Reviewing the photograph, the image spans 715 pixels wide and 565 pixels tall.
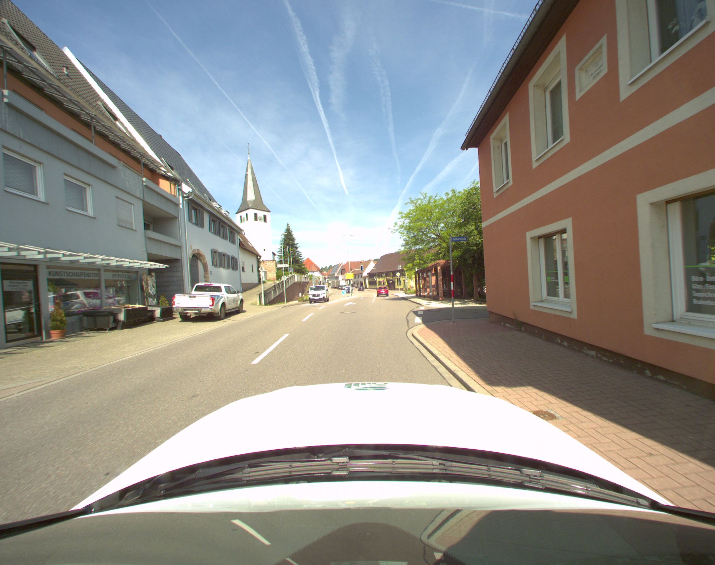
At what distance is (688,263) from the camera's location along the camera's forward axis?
2941 mm

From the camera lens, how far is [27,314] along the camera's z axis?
9104 millimetres

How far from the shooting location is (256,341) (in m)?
7.27

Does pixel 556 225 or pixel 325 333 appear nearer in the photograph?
pixel 556 225

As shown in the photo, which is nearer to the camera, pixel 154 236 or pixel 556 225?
pixel 556 225

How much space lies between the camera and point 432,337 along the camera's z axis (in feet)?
22.1

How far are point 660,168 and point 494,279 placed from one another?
516 cm

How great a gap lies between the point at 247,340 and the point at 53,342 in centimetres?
590

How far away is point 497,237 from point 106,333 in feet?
44.0

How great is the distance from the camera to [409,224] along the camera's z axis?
25.1m

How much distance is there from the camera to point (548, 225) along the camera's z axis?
5.20 meters

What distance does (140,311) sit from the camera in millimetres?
10760

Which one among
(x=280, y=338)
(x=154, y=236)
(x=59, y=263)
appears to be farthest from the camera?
(x=154, y=236)

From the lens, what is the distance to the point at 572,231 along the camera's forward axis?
14.9 ft

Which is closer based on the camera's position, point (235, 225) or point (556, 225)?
point (556, 225)

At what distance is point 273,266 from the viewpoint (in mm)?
56672

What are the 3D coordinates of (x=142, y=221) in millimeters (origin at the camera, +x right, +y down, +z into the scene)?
(-11106, -2950, 13490)

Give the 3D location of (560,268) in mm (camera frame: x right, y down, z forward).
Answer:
(3649, -227, 4943)

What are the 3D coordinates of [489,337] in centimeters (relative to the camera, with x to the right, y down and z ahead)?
(294, 129, 620)

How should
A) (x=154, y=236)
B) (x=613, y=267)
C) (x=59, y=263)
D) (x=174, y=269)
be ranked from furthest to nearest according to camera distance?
(x=174, y=269), (x=154, y=236), (x=59, y=263), (x=613, y=267)

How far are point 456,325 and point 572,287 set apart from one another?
400cm

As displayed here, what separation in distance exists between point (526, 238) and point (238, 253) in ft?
97.9

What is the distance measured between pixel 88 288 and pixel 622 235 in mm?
17100
